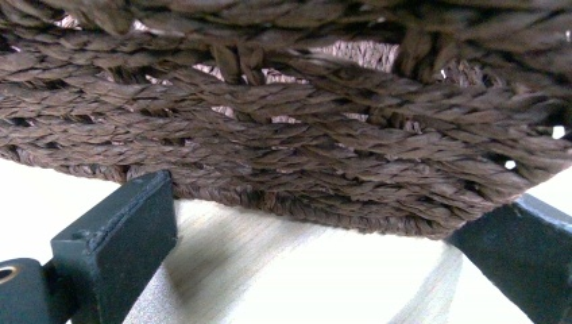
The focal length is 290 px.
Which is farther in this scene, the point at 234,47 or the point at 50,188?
the point at 50,188

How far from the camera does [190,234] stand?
0.099m

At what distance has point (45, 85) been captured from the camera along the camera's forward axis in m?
0.066

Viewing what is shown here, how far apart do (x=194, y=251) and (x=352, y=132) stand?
7.0 centimetres

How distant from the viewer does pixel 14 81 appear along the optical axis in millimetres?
66

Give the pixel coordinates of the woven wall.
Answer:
(290, 122)

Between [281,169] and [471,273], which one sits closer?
[281,169]

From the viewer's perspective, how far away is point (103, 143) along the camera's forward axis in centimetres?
8.1

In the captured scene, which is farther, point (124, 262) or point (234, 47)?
point (124, 262)

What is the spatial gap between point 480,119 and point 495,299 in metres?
0.072

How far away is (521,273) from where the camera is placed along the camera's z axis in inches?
2.52

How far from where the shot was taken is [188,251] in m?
0.096

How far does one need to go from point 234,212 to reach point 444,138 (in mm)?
72

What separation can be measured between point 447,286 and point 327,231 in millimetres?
41

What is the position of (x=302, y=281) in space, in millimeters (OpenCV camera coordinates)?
(5, 38, 92)

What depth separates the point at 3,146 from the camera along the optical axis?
0.097 metres

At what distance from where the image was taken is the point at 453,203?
0.063 meters

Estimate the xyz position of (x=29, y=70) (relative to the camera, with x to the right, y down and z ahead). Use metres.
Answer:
(-0.054, -0.019, 0.061)
